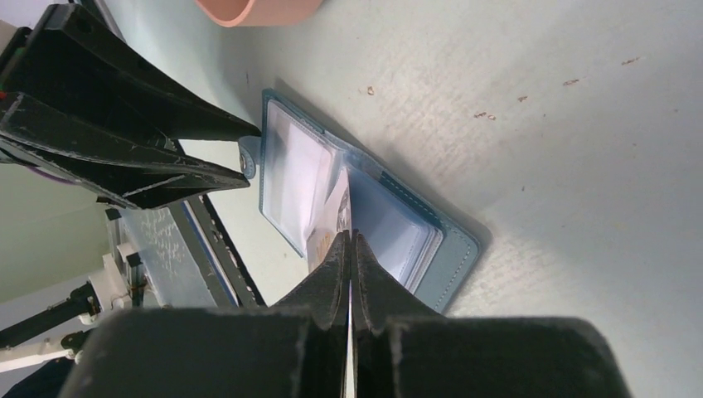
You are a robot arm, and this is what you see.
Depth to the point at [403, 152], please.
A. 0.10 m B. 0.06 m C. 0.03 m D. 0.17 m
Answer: D
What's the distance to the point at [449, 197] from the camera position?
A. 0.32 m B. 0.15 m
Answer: B
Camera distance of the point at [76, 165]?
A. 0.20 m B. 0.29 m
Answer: A
